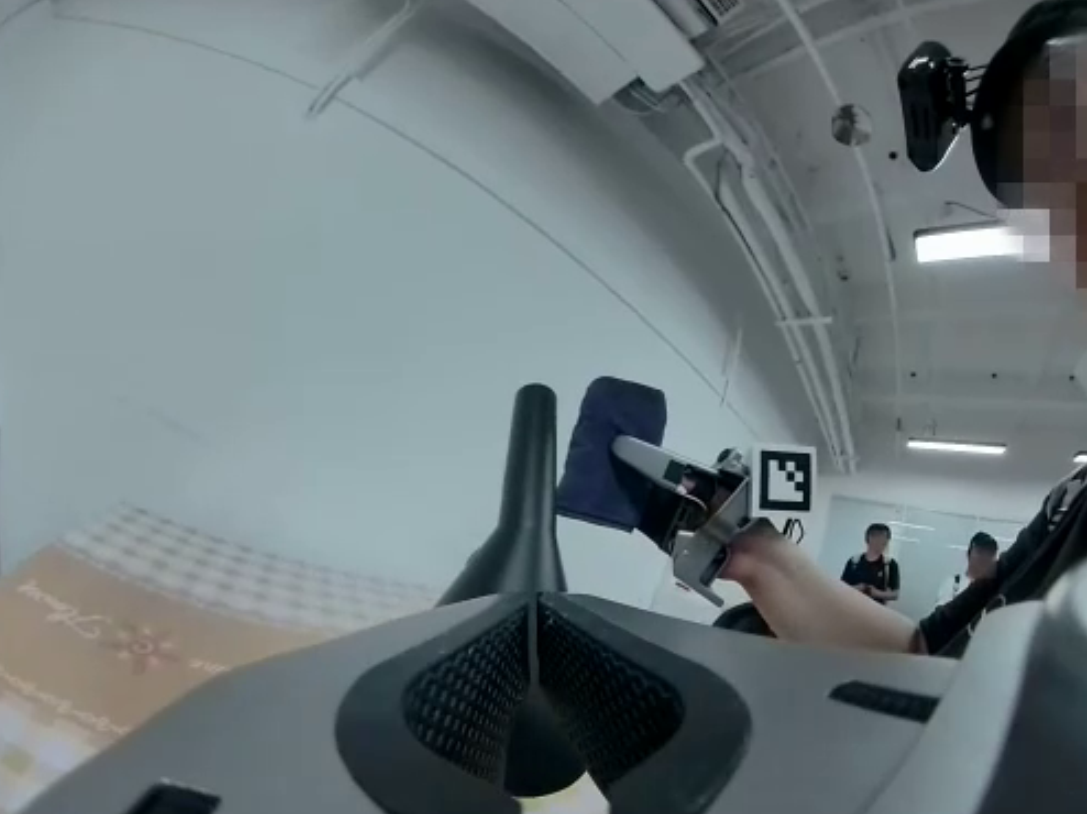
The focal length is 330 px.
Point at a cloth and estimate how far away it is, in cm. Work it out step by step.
Position in the image: (599, 489)
Opposite edges: (596, 522), (632, 384)
Size in the image = sqrt((632 - 596)**2 + (522 - 384)**2) = 143 px
True size ~ 14.4 cm
Depth = focal length * true size / size in the image = 330 * 14.4 / 143 = 33.2 cm
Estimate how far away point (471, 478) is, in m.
1.157
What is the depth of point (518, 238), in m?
1.205
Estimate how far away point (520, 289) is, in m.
1.226
